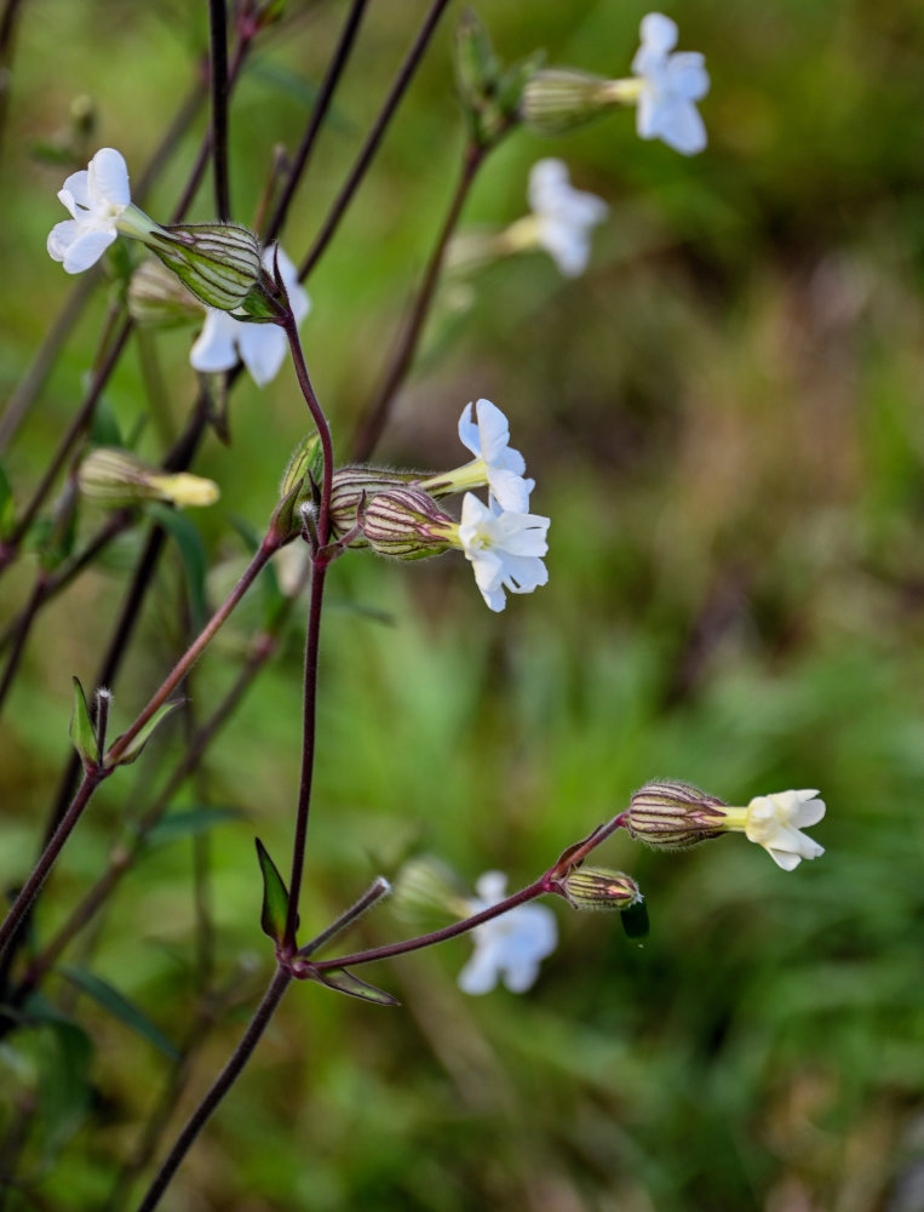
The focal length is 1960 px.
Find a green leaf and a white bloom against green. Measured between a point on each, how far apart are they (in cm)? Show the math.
Green leaf: at (187, 555), depth ≈ 33.2 cm
White bloom against green: at (669, 87), depth ≈ 35.7 cm
Difference in the image plane ≈ 12.1 cm
Depth difference = 35.7 - 33.2 = 2.5 cm
Total distance = √(difference in the image plane² + depth difference²) = √(12.1² + 2.5²) = 12.4 cm
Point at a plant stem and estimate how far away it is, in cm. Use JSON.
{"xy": [415, 315], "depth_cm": 38.5}
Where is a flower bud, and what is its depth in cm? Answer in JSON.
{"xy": [138, 481], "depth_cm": 33.2}
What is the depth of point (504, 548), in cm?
27.7
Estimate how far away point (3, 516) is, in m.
0.340
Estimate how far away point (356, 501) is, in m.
0.284
